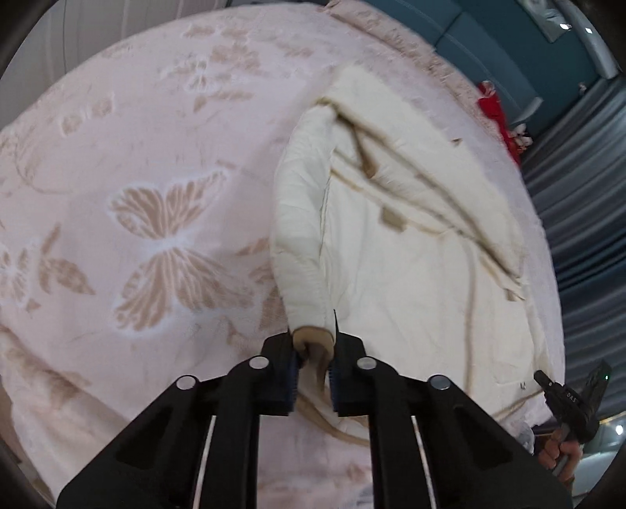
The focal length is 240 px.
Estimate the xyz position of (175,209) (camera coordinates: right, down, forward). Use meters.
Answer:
(-0.100, -0.032, 0.151)

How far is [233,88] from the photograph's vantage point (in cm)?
23.2

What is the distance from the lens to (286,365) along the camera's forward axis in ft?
0.25

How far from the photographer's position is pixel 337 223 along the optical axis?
0.653ft

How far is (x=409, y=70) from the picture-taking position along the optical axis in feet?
2.38

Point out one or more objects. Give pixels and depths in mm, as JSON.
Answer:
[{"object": "pink butterfly blanket", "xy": [156, 156], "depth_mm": 158}]

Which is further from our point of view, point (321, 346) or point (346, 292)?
point (346, 292)

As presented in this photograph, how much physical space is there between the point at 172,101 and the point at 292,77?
0.20 meters

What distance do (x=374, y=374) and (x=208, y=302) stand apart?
112 mm

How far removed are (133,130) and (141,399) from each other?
0.714ft

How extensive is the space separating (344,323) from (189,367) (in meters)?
0.11

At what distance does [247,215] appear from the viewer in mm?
178

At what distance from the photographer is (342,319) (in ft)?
0.56

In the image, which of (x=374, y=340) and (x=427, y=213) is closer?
(x=374, y=340)

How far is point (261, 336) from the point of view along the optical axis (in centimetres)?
14.7

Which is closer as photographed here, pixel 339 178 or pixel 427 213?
pixel 339 178

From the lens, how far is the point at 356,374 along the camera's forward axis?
0.07 meters

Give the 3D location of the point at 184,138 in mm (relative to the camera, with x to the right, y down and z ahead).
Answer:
(-117, -104, 177)
